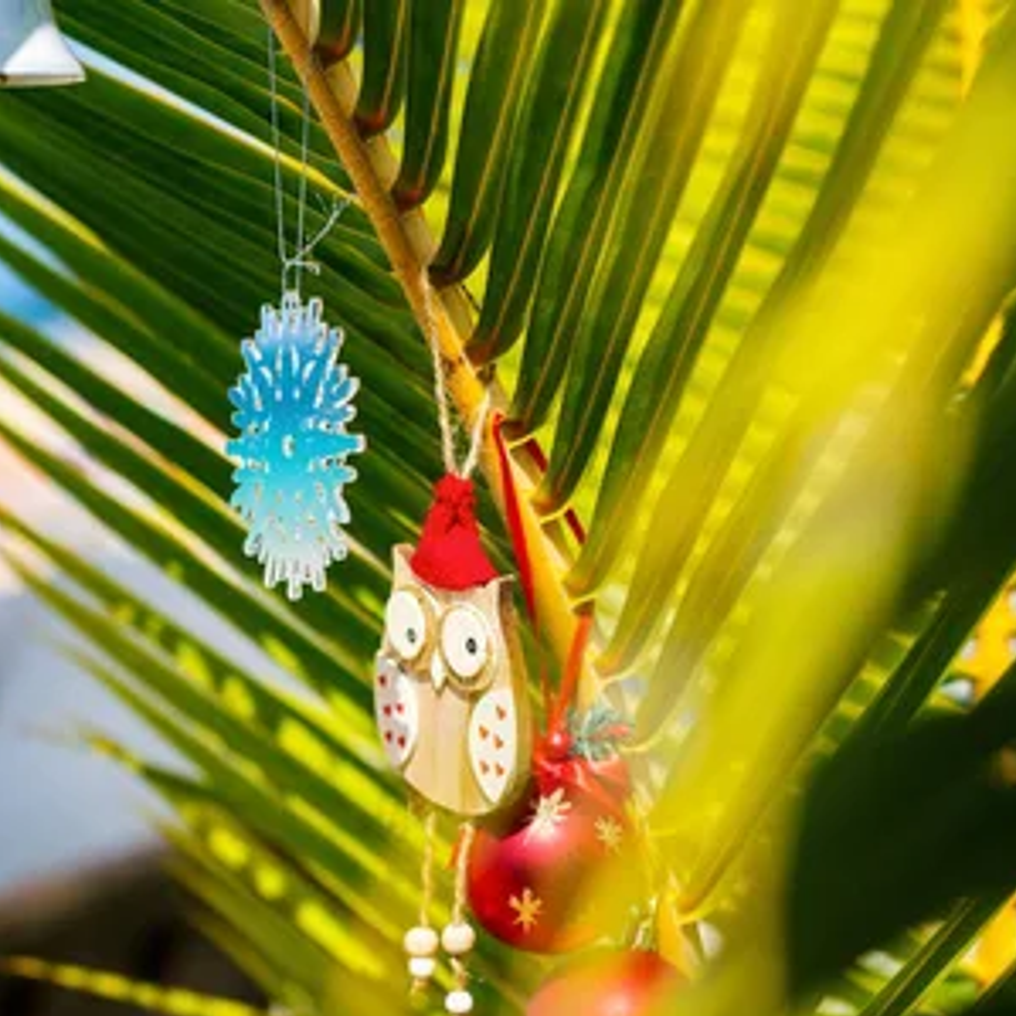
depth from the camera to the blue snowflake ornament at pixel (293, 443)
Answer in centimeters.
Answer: Estimated at 92.6 centimeters.
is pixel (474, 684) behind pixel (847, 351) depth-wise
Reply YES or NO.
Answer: YES
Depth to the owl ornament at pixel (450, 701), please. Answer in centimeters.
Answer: 90.6 centimeters.
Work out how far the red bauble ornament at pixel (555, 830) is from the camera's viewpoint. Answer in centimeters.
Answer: It's roughly 88.3 centimeters from the lens.
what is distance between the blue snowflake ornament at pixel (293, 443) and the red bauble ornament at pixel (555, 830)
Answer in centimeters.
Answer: It comes to 14.4 centimeters.
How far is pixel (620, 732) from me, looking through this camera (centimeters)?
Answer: 89.0 centimeters.
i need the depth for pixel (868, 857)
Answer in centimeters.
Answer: The camera is 63.0 centimeters from pixel (868, 857).
